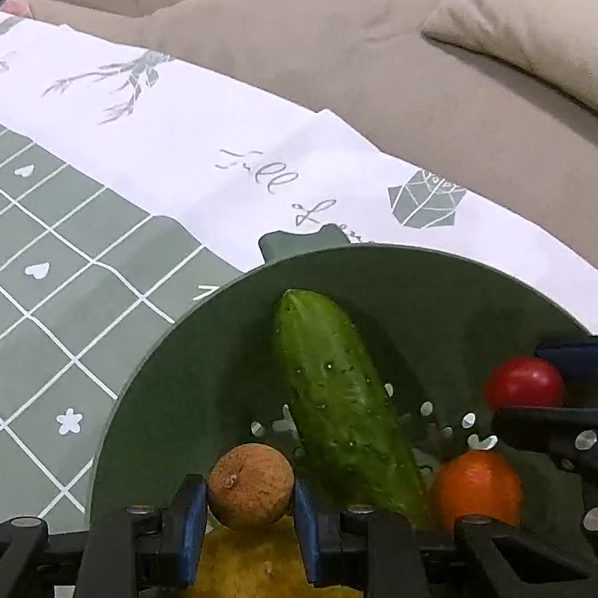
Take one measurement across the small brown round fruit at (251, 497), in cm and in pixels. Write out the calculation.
Real size ≈ 2.4 cm
Edges: (247, 444), (254, 527)
Size in the image = √((254 − 247)² + (527 − 444)²) = 83 px
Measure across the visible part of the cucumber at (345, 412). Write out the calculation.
Real size ≈ 3.5 cm
Edges: (298, 432), (387, 395)
Size in the image = √((387 − 298)² + (432 − 395)²) = 96 px
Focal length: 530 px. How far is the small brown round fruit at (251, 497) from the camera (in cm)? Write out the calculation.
Depth = focal length × real size ÷ size in the image = 530 × 2.4 ÷ 83 = 15.3 cm
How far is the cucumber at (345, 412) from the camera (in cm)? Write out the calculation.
Depth = focal length × real size ÷ size in the image = 530 × 3.5 ÷ 96 = 19.3 cm
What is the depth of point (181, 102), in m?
0.37
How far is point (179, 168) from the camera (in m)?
0.33
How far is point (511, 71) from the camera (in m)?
0.39
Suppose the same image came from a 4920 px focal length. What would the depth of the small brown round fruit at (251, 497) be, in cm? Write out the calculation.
Depth = focal length × real size ÷ size in the image = 4920 × 2.4 ÷ 83 = 142.3 cm
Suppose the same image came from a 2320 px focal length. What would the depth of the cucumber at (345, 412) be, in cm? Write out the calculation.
Depth = focal length × real size ÷ size in the image = 2320 × 3.5 ÷ 96 = 84.6 cm
